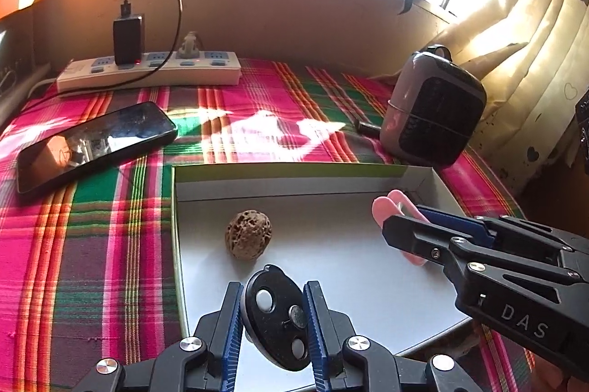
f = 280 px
Should someone behind the camera, looking the same way, grab the phone with their right or left hand to avoid reaching across their body? left
In a frame centered on the phone with image x pointing right, is the x coordinate of the walnut negative or positive? positive
Ranking the objects by how close they appear to the image's bottom edge, closest first, does the power strip rank above the black oval key fob? no
If you cropped rows off the top of the photo one at a time, which of the black oval key fob or the phone would disappear first? the phone
